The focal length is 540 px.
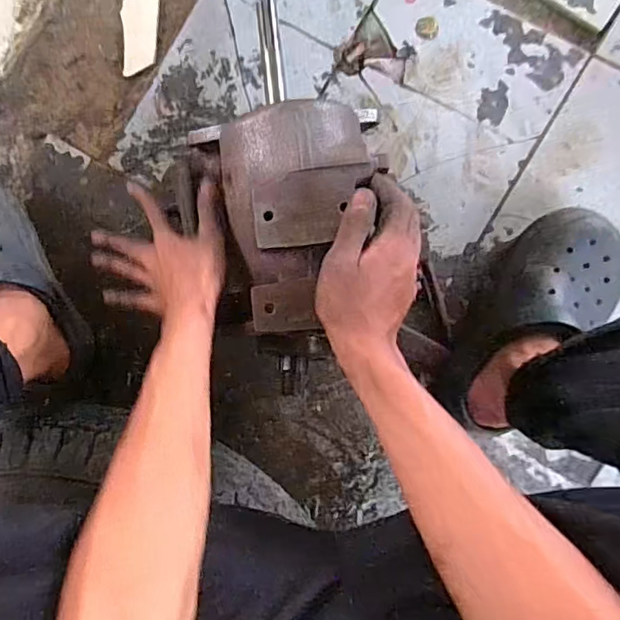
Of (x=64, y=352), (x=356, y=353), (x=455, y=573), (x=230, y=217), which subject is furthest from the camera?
(x=64, y=352)

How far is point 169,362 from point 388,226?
197 millimetres

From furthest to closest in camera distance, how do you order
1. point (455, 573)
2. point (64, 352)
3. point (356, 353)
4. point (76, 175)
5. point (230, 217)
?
point (76, 175) → point (64, 352) → point (230, 217) → point (356, 353) → point (455, 573)

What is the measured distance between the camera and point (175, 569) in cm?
31.9

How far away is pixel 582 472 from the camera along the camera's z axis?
0.713 m

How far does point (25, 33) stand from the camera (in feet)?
2.003

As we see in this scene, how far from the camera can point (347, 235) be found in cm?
41.6

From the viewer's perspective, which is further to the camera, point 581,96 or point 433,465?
point 581,96

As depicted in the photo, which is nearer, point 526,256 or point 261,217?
point 261,217

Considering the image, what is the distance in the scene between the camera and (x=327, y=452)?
2.252 ft

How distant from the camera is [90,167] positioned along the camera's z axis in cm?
62.1

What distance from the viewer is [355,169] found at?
0.456m

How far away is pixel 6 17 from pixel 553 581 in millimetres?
783

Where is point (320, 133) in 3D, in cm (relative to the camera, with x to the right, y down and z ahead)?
(0.4, -14.9, 45.0)

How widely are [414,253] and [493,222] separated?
0.291m

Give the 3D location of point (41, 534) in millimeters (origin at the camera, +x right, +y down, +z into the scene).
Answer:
(-214, 177, 399)

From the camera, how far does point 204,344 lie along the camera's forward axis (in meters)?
0.429

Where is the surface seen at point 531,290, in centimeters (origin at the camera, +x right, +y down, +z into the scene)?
(23.0, -2.5, 65.4)

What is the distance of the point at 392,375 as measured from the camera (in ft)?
1.332

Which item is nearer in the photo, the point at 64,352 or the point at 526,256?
the point at 64,352

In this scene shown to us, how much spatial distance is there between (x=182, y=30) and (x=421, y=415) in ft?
1.745

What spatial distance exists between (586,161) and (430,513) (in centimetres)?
51.4

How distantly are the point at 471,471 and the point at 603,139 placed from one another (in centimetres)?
51.3
